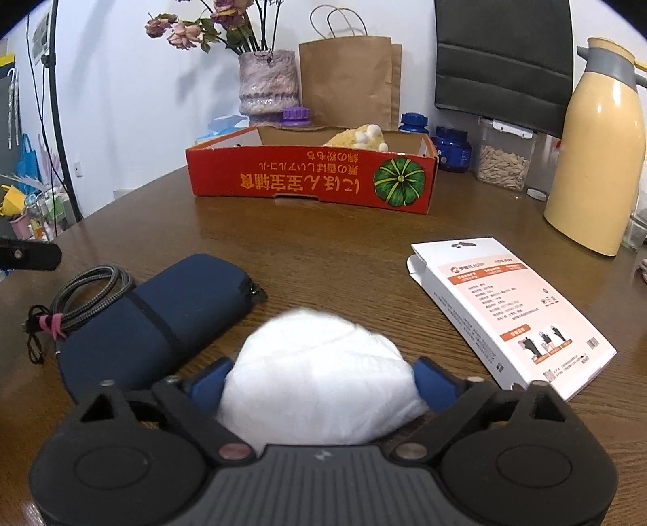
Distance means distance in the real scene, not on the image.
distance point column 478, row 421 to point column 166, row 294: 17.7 centimetres.
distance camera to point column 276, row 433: 10.0 centimetres.
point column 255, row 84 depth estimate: 49.2 centimetres.
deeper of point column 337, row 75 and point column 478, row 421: Point column 337, row 75.
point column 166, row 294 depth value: 17.0 centimetres.
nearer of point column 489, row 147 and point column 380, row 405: Point column 380, row 405.
